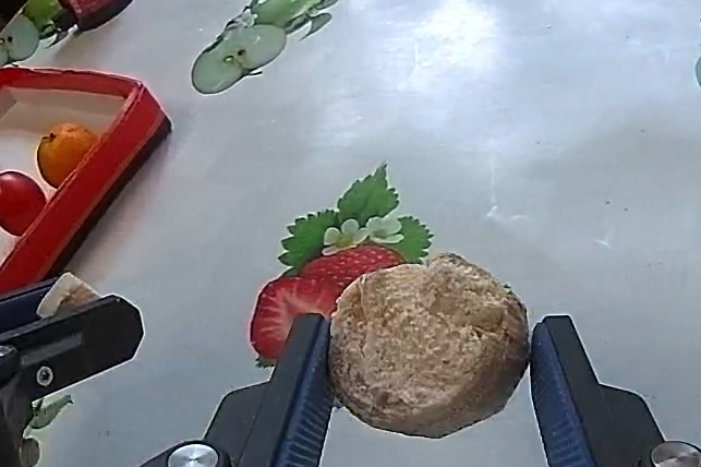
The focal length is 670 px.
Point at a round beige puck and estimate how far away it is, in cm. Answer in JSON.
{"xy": [428, 358], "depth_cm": 10.9}
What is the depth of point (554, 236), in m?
0.215
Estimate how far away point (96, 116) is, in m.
0.355
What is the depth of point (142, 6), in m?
0.456
